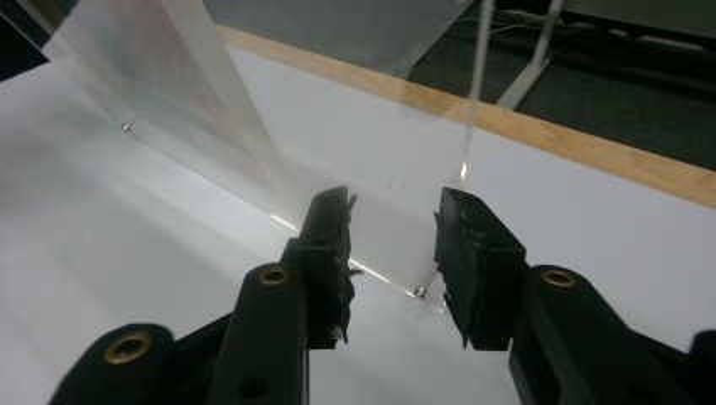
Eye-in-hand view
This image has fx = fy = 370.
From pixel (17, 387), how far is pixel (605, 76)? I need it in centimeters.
190.1 cm
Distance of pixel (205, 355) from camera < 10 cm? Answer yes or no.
Yes
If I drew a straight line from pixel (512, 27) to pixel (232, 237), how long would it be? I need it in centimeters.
195.1 cm
